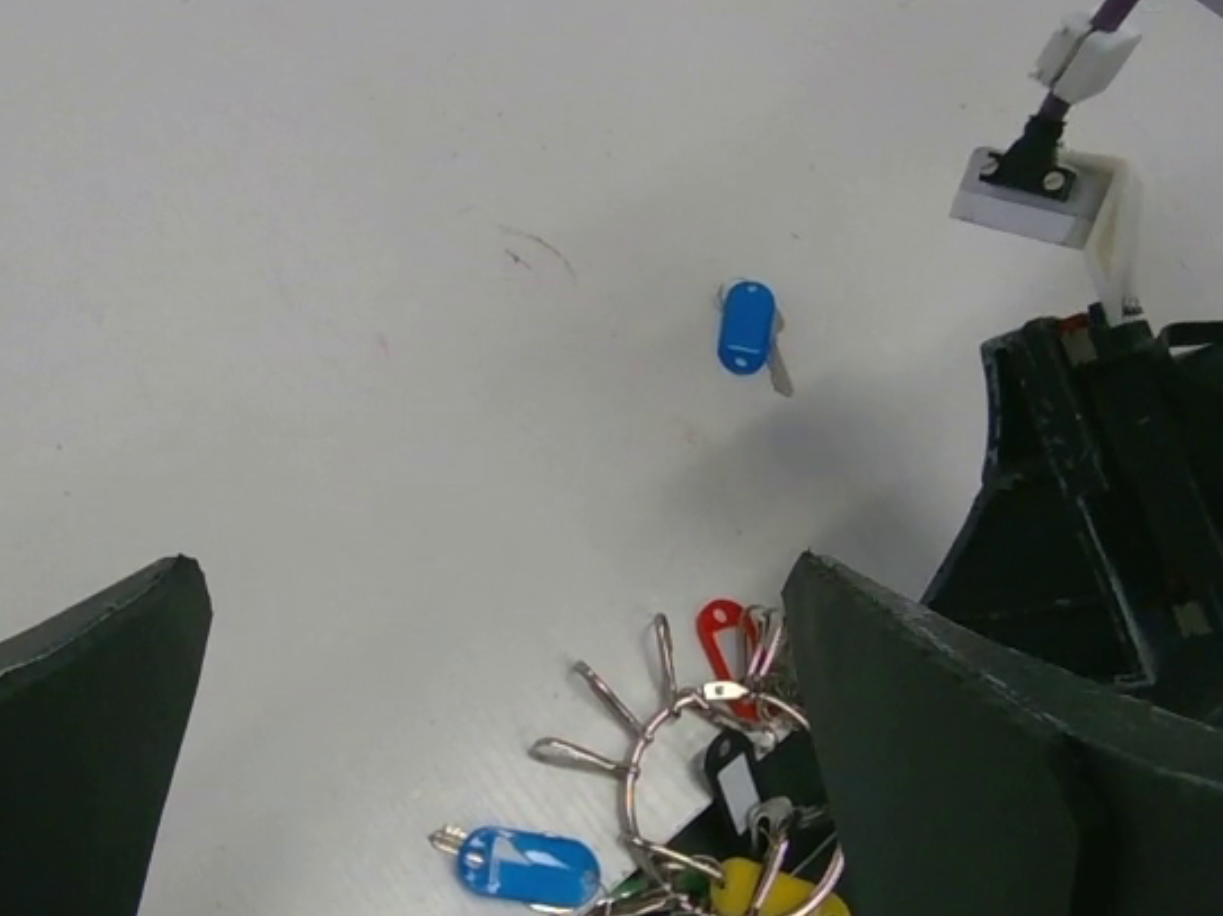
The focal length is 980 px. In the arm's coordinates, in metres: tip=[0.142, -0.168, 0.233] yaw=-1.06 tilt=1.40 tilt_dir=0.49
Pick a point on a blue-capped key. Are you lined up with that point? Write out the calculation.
Blue-capped key: at (538, 869)
Spot straight below the gripper: (440, 819)
Gap right in the image ≈ 0.033 m
Gap up in the image ≈ -0.016 m
Image right, in the arm's axes = (cos(yaw), sin(yaw)) = (cos(-1.06), sin(-1.06)) = (0.489, -0.872)
Image up, in the arm's axes = (-sin(yaw), cos(yaw)) = (0.872, 0.489)
Move = gap right * image right + gap up * image up = 0.033 * (0.489, -0.872) + (-0.016) * (0.872, 0.489) = (0.002, -0.037) m
Goal = tip + move = (0.142, -0.168) + (0.002, -0.037) = (0.144, -0.205) m
Length of the move = sqrt(0.002^2 + (-0.037)^2) = 0.037 m
Lined up (within 0.02 m)? 0.037 >= 0.02, so no
